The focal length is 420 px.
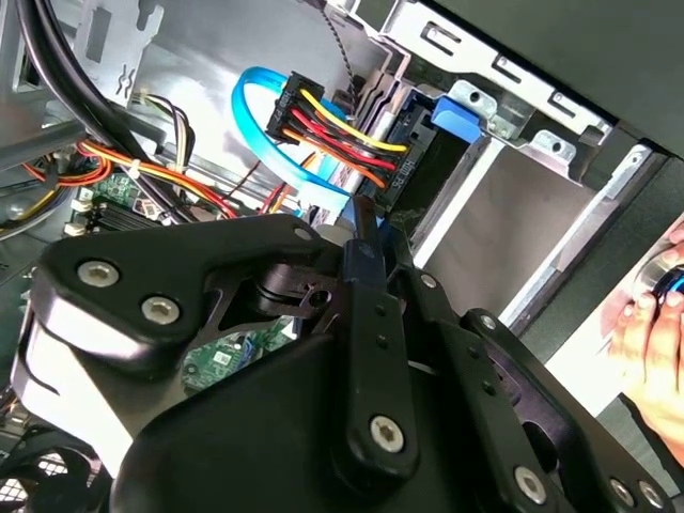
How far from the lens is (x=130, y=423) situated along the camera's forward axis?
0.062 metres

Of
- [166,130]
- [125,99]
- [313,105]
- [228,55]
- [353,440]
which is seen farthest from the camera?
[166,130]

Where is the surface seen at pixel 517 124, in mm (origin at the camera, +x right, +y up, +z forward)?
(64, 47, 152)

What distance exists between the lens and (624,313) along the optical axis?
1.213 feet

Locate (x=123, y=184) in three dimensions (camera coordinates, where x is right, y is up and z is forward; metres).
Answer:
(-0.153, 0.049, 0.297)

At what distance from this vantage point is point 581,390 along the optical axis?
0.417m

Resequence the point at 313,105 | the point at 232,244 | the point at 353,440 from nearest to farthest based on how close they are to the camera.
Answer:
the point at 353,440
the point at 232,244
the point at 313,105

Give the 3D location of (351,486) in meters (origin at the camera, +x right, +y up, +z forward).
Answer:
(0.002, -0.034, 0.061)

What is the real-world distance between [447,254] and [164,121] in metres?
0.220

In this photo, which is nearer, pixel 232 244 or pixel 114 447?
pixel 114 447

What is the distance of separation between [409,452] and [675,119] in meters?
0.138

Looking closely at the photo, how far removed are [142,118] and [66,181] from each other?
0.220 ft

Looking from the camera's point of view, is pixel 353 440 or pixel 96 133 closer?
pixel 353 440

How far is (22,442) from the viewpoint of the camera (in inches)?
12.43

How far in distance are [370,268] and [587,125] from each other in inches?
3.51

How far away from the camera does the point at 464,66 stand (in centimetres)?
12.8

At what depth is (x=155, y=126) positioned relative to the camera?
0.971 feet

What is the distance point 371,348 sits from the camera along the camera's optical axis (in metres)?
0.080

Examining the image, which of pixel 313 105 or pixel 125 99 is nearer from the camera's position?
pixel 313 105

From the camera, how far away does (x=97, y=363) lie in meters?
0.068

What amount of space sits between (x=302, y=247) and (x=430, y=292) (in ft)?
0.129

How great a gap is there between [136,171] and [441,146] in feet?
0.482

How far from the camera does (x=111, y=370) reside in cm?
6.8
